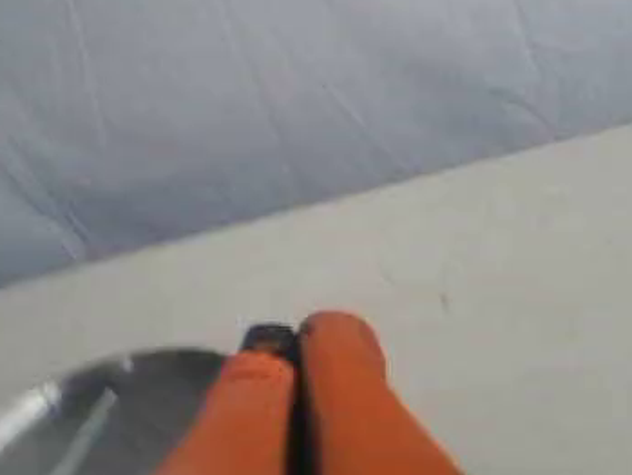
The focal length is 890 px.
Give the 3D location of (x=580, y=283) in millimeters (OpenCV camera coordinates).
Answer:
(148, 25, 512)

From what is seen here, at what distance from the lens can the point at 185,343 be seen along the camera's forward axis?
2.008 ft

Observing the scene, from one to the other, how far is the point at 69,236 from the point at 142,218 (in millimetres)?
93

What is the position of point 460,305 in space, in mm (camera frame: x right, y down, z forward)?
(85, 39, 535)

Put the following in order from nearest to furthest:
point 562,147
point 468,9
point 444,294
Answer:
point 444,294 < point 562,147 < point 468,9

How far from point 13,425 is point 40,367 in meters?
0.087

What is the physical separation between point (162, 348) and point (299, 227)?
0.174 metres

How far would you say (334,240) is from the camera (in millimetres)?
661

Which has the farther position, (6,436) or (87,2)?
(87,2)

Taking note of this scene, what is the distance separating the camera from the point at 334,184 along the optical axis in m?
0.892

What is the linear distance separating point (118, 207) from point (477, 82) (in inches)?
15.85

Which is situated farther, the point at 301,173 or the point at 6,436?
the point at 301,173

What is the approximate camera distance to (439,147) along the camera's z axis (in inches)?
33.58

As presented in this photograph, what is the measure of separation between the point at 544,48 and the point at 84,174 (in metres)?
0.486

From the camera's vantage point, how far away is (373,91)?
0.835m

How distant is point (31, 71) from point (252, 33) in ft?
0.785

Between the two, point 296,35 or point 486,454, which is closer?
point 486,454

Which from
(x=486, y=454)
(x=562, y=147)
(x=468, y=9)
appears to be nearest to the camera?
(x=486, y=454)

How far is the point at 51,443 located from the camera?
559 millimetres

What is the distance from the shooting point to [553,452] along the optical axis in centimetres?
41.3

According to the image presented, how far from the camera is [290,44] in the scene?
0.824m

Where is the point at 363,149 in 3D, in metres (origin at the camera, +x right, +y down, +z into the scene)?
(0.046, -0.086, 0.867)

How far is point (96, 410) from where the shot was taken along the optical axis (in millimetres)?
569
